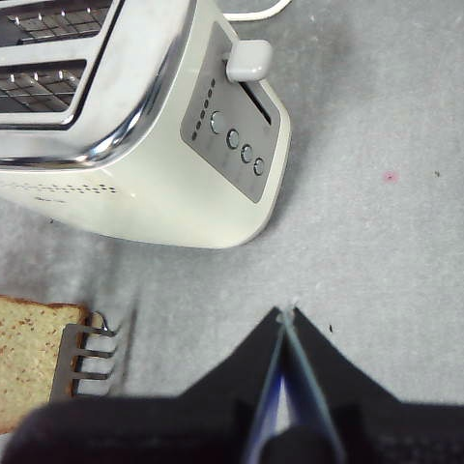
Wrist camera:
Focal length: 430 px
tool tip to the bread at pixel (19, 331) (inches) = 13
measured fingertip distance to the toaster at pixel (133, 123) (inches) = 6
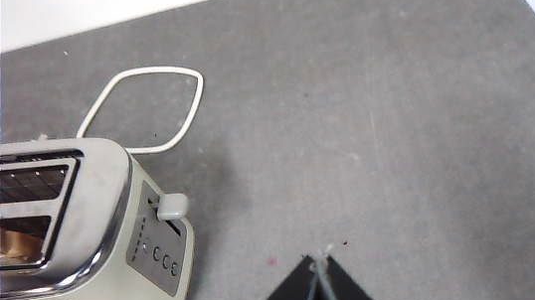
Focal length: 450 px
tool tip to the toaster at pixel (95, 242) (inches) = 11
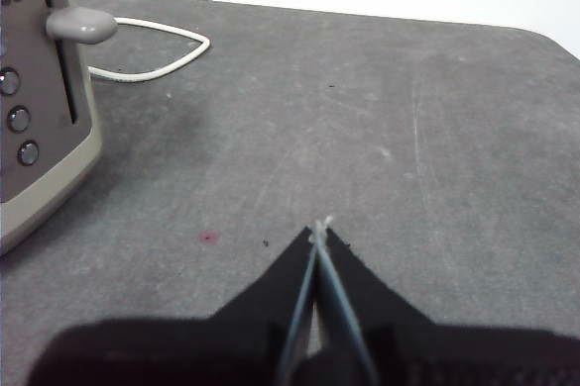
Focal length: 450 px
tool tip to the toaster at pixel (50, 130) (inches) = 8
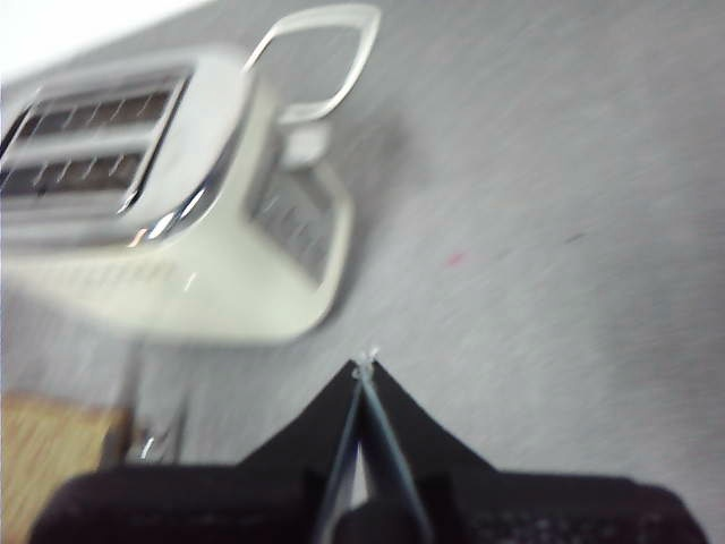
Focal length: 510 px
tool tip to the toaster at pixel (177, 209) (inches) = 7
